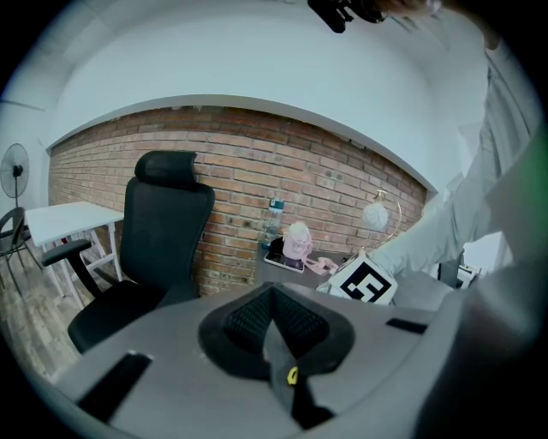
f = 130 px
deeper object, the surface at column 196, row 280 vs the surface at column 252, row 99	surface at column 196, row 280
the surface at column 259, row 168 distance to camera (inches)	24.6
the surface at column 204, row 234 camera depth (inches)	25.8
